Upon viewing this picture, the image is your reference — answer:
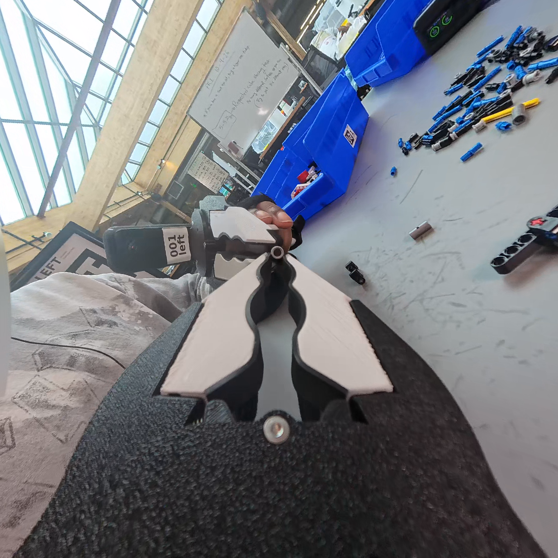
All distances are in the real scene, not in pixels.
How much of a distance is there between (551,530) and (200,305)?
145 mm

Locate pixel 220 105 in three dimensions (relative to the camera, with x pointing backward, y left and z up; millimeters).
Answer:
(-2115, 529, 1571)

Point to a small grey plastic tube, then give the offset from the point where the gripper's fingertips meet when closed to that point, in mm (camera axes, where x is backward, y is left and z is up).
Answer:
(277, 251), offset (15, 1, 2)

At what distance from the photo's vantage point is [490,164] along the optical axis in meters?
0.18

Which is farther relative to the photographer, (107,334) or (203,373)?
(107,334)

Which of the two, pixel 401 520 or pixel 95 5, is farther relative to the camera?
pixel 95 5

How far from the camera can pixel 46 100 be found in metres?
4.50

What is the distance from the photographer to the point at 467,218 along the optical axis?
0.17 m

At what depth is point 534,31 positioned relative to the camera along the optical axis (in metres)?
0.22

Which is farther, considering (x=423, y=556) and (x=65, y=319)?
(x=65, y=319)

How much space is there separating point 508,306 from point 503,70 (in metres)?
0.27

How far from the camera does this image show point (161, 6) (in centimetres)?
389.8

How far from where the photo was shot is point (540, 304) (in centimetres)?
11.4

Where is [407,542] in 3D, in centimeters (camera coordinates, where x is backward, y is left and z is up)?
(-3.8, -2.1, -4.2)

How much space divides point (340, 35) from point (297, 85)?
23.11 inches

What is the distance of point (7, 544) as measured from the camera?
0.15 meters

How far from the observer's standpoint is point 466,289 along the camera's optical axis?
0.14 metres

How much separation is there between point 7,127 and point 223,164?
12.258 feet
